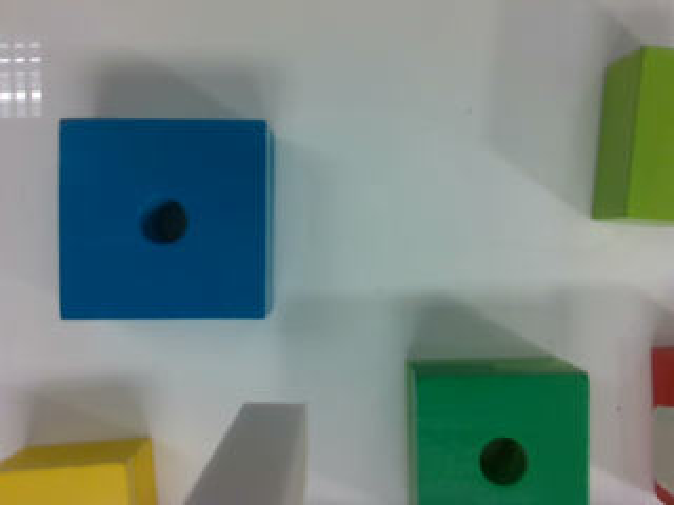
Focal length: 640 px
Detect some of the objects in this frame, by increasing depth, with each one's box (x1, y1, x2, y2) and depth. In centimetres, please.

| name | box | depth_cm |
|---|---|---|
| green block | [409, 358, 590, 505] | 22.3 |
| yellow block | [0, 438, 156, 505] | 22.4 |
| green block | [592, 46, 674, 225] | 22.5 |
| blue block | [59, 120, 274, 320] | 23.7 |

